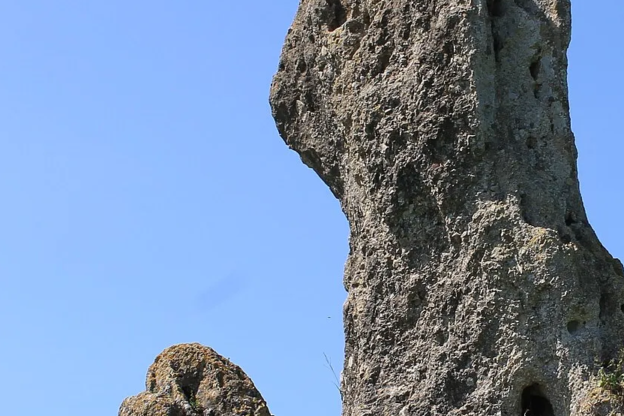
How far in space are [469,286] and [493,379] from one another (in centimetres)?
63

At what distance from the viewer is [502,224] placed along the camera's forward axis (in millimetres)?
8913

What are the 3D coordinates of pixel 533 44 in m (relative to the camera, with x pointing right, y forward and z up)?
(1.54, 9.42, 1.14)

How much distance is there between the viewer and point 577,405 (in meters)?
8.53

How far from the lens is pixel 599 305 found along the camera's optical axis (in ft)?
28.9

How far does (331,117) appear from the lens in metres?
10.1

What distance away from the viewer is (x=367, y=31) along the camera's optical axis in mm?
9842

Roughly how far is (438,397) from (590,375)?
1.04 metres

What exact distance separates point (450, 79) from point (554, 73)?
79 cm

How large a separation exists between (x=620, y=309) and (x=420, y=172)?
5.39ft

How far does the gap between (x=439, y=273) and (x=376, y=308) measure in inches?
22.2

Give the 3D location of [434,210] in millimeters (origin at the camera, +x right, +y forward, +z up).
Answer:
(832, 9259, -17)

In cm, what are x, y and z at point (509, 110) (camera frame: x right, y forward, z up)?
(135, 929, 67)

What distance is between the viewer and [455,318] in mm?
9023

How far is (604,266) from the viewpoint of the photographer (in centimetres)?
895

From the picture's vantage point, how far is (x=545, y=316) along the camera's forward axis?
8.68 m

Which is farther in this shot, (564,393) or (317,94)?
(317,94)

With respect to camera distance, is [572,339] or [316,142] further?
[316,142]

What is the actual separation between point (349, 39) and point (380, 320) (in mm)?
2092

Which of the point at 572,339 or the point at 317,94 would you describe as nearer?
the point at 572,339

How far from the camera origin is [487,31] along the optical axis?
927 cm
